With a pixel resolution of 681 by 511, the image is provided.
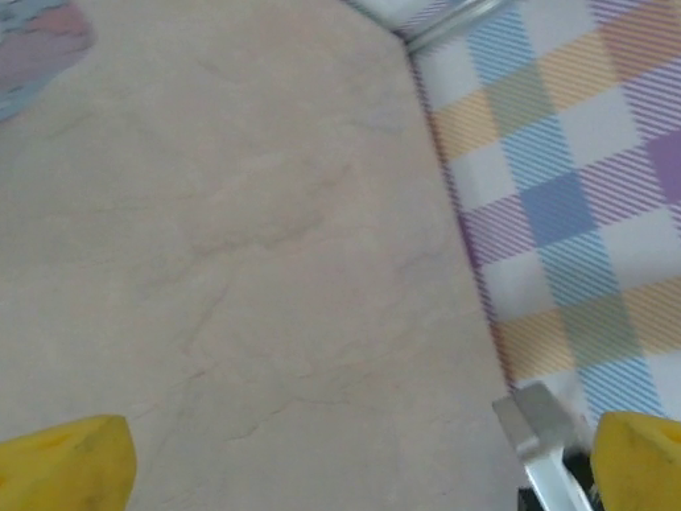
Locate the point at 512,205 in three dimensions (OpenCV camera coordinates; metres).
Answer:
(0.258, -0.075, 0.764)

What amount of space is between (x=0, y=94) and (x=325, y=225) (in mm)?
289

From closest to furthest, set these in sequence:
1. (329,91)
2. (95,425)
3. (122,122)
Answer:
(95,425) < (122,122) < (329,91)

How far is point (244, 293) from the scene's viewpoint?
0.379m

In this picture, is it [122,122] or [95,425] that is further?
[122,122]

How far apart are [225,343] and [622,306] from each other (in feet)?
1.831

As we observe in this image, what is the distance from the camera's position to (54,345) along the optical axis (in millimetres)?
266

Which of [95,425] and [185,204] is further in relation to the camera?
[185,204]

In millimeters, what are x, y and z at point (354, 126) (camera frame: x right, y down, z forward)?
(16, -147, 586)

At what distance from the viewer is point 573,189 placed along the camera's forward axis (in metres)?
0.712

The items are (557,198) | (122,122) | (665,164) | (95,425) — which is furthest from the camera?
(557,198)

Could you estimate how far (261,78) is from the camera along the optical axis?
47.5 centimetres

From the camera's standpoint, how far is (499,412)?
19.8 cm

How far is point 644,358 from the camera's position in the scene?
0.661 metres

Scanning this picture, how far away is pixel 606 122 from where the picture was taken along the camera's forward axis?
2.251 feet

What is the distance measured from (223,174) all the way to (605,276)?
54.1cm

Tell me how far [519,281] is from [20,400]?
658 mm

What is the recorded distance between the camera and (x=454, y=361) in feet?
1.962

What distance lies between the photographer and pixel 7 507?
0.210ft

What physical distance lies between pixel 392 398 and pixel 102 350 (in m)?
0.276

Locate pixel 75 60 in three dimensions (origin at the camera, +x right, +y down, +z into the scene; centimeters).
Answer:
(-12.6, -9.3, 24.7)

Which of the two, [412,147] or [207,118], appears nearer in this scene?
[207,118]

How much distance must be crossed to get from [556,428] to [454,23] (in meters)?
0.749
